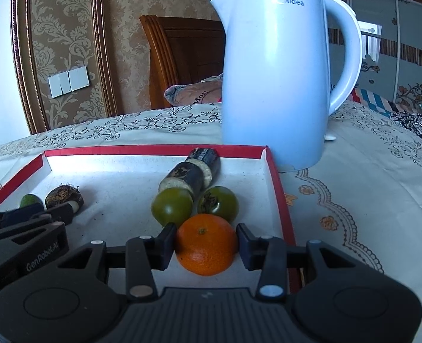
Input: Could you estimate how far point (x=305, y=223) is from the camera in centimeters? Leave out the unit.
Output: 18.0
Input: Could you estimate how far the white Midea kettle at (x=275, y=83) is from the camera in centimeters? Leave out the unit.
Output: 22.2
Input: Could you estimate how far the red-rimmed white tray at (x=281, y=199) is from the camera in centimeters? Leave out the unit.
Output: 16.7
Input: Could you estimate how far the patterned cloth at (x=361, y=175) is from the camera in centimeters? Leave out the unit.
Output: 23.6
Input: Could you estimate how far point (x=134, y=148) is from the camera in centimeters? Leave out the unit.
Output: 25.0
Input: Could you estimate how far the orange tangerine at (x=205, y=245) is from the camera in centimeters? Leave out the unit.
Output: 11.7
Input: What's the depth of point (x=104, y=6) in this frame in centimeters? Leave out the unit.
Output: 70.7
